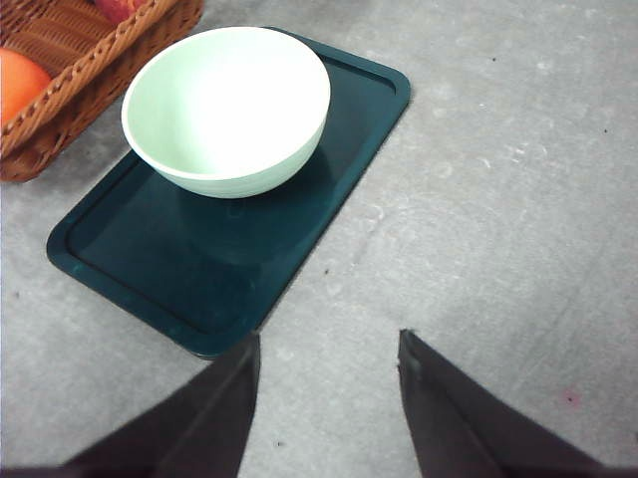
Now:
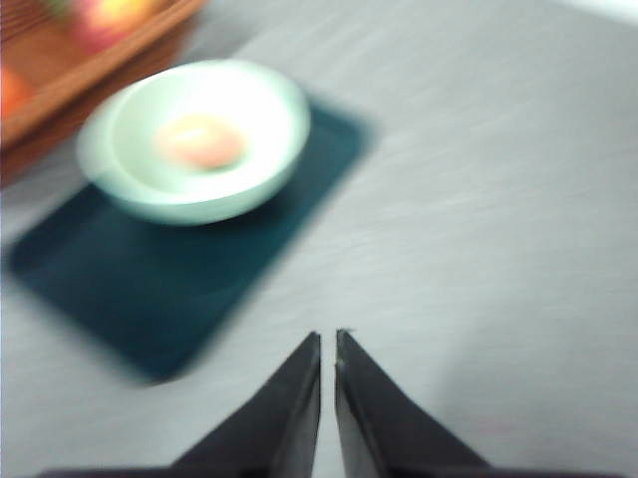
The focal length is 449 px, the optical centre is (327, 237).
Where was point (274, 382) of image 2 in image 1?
on the gripper
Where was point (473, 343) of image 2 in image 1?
[567, 313]
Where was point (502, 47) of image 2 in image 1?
out of view
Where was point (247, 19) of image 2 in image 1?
out of view
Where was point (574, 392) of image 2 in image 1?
out of view
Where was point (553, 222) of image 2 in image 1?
out of view
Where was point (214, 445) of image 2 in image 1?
on the gripper
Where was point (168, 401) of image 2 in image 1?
hidden
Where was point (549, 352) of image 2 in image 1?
out of view
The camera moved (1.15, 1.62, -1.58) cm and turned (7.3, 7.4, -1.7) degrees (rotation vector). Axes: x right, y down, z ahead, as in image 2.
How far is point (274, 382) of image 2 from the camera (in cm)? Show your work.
Same point in image 1: it moves with the camera, so can't triangulate
Depth by eye ≈ 9.4 cm
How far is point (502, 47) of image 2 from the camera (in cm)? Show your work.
Same point in image 1: out of view, so can't triangulate
Depth by eye ≈ 51.7 cm
